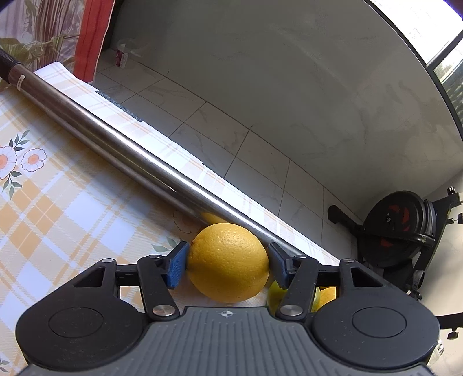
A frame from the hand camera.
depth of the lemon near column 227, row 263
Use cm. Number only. 12.2
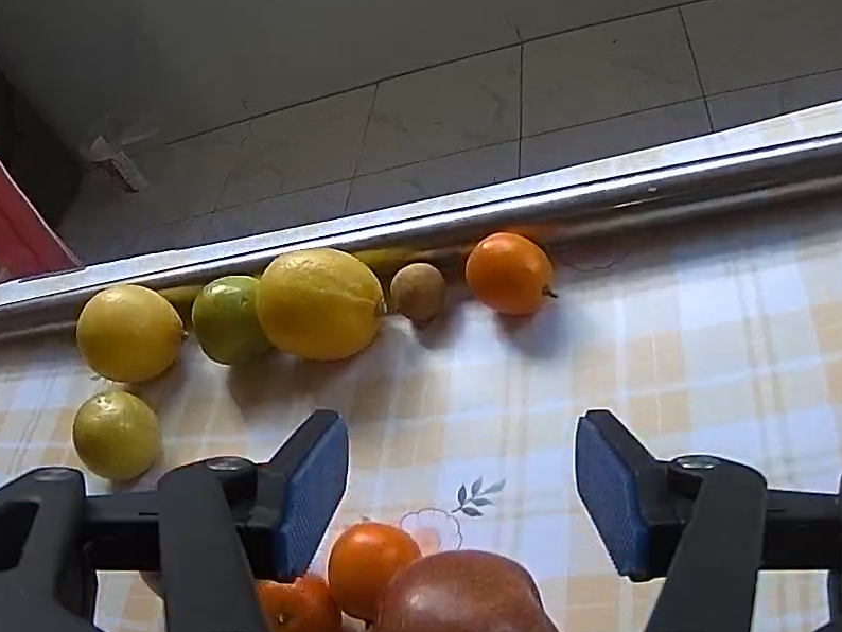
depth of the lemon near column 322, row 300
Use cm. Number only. 36.1
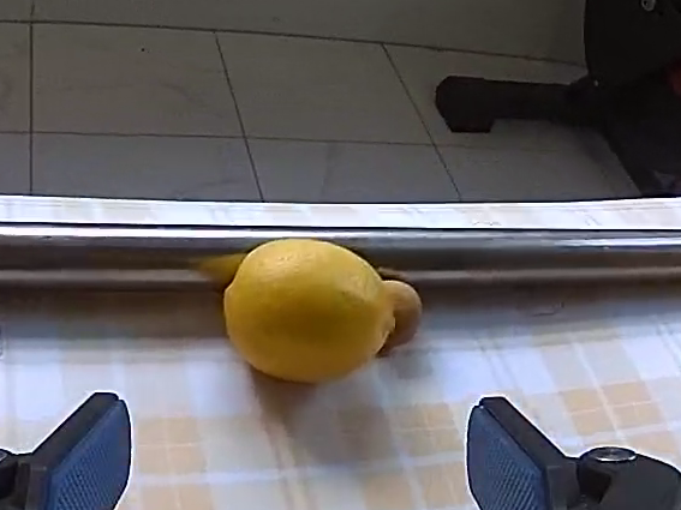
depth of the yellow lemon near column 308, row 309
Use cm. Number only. 32.9
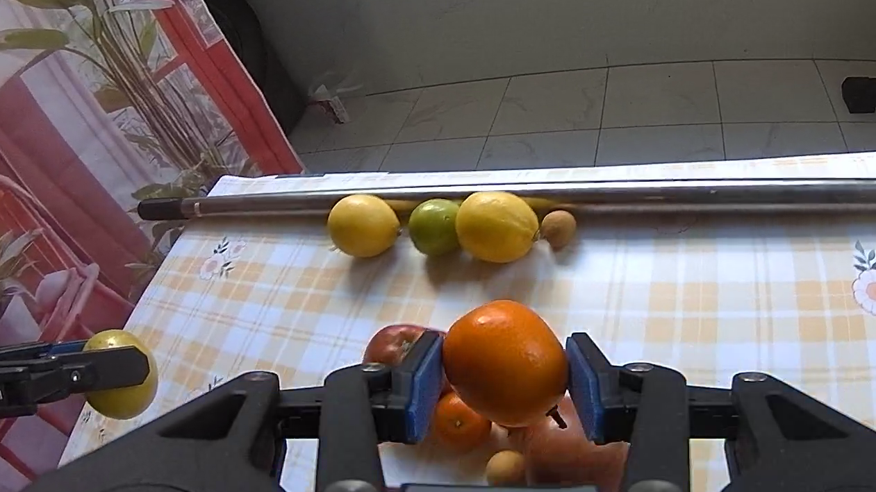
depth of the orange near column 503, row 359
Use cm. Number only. 12.5
